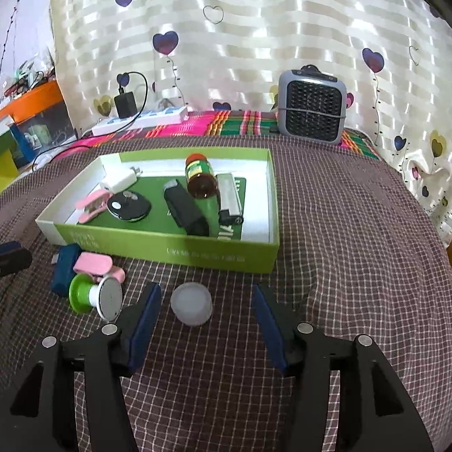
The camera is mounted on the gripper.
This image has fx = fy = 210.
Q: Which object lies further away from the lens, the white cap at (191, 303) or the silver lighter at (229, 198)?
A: the silver lighter
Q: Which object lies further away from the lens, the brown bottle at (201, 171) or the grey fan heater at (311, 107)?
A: the grey fan heater
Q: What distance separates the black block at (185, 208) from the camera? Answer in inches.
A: About 7.1 inches.
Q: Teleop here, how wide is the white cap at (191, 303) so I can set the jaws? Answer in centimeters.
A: Maybe 2.8 centimeters.
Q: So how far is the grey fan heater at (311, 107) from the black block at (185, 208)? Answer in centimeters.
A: It's about 27.5 centimeters.
